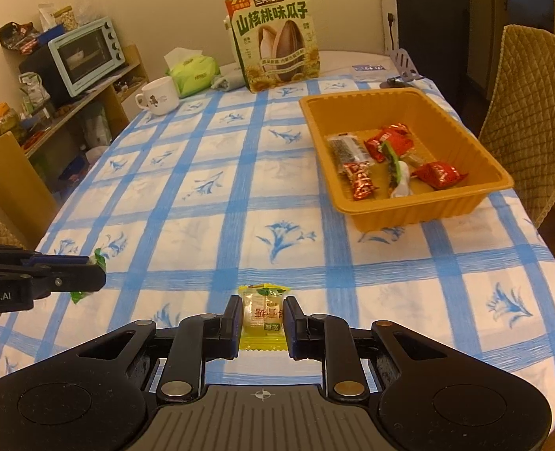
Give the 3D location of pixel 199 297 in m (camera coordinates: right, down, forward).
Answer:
(-0.082, 0.076, 0.300)

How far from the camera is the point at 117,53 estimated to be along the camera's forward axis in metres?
1.17

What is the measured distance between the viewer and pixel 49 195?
31.57 inches

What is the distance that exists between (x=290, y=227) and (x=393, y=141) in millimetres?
206

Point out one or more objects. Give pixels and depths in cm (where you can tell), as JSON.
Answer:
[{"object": "large sunflower seed bag", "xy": [277, 41], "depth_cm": 59.3}, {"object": "orange tray", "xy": [421, 208]}, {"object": "white mug", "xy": [159, 96], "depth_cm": 64.7}, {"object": "padded chair", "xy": [535, 118]}, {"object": "green tissue pack", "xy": [192, 72], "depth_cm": 72.5}, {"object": "yellow-wrapped candy", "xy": [263, 315], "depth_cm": 12.7}]

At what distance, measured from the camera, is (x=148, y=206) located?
1.393ft

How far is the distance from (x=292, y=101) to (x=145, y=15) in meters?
1.15

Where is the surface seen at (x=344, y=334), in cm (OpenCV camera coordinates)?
(2.0, 3.2, 8.2)

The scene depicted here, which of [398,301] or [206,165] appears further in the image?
[206,165]

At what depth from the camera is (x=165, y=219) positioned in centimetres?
39.6

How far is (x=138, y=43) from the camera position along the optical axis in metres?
1.21

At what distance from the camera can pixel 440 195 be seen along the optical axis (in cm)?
25.7

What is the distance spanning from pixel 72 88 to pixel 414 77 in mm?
1265

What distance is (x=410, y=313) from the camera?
25.1 centimetres

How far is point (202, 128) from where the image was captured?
57.9cm

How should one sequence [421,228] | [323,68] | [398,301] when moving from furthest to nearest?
[323,68], [421,228], [398,301]

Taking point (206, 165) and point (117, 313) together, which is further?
point (206, 165)

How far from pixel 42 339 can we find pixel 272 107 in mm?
592
